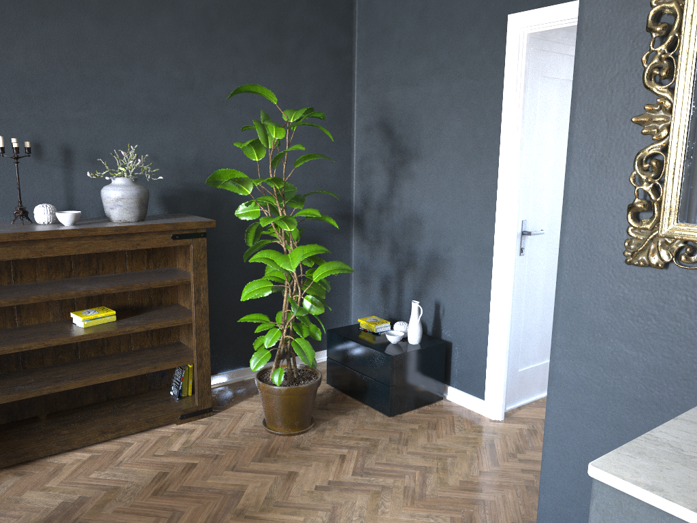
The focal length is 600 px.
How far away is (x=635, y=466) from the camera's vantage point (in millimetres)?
1149

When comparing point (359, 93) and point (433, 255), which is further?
point (359, 93)

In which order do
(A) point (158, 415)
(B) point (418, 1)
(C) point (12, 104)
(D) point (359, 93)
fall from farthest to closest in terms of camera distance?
1. (D) point (359, 93)
2. (B) point (418, 1)
3. (A) point (158, 415)
4. (C) point (12, 104)

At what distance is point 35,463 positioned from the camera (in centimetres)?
302

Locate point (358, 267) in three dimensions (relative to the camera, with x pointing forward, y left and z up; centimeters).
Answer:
(454, -7, 2)

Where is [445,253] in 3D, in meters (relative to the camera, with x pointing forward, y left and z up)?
(3.80, -0.61, 0.11)

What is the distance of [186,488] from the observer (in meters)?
2.82

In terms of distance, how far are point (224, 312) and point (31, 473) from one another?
4.84 ft

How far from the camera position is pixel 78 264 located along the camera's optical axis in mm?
3352

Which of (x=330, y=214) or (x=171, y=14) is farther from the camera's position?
(x=330, y=214)

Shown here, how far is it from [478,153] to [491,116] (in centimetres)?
22

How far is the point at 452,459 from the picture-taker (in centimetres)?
312

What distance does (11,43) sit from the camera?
303 centimetres

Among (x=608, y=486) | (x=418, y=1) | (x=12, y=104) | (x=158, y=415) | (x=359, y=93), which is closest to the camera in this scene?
(x=608, y=486)

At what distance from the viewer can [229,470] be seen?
298 cm

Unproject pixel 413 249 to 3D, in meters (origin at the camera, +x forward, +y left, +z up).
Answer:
(4.04, -0.43, 0.14)

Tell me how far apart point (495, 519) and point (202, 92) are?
2.84m

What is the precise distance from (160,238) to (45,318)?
79 centimetres

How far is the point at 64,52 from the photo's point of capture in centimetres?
318

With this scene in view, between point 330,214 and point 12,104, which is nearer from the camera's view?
point 12,104

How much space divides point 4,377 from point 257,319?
4.45 ft

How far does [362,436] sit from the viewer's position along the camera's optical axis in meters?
3.36

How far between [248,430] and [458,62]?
2.46 metres
